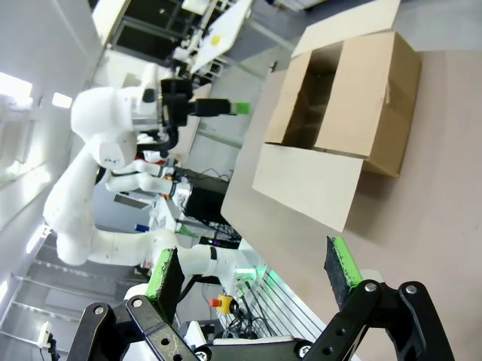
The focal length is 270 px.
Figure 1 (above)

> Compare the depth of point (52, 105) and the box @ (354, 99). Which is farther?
point (52, 105)
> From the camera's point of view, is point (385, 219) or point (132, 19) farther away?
point (132, 19)
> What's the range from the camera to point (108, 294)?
about 3.92 m
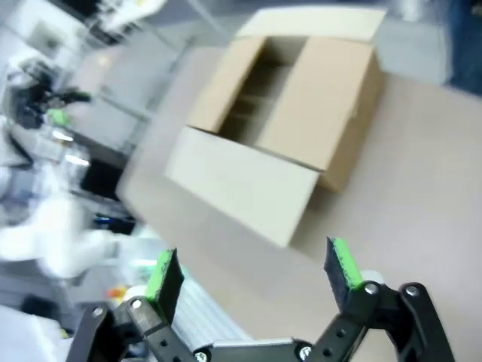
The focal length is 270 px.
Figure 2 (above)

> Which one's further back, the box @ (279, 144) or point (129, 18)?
point (129, 18)
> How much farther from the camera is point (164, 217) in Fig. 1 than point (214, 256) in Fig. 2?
1.58 m
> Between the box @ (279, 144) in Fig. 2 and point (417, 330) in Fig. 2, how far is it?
about 0.39 m
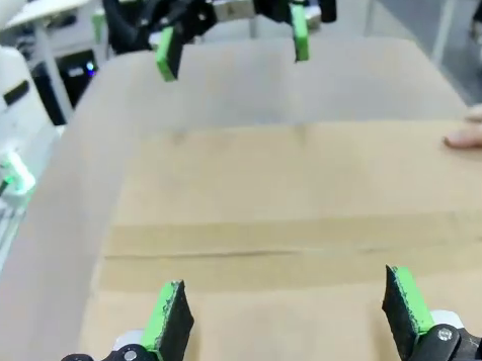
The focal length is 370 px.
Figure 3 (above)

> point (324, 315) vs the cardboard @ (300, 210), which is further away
the cardboard @ (300, 210)
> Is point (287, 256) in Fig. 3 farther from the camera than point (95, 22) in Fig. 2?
no
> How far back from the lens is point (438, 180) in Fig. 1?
about 0.37 m
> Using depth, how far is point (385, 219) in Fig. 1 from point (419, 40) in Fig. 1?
about 1.46 m
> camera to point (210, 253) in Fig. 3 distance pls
about 0.20 m
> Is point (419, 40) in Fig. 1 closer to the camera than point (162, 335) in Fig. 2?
no
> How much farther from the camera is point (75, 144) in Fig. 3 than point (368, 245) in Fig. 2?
0.07 m
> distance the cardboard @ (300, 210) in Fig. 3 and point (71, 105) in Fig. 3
about 1.81 m
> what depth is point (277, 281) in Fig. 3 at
about 0.18 m
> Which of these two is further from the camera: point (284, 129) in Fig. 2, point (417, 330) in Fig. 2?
point (284, 129) in Fig. 2
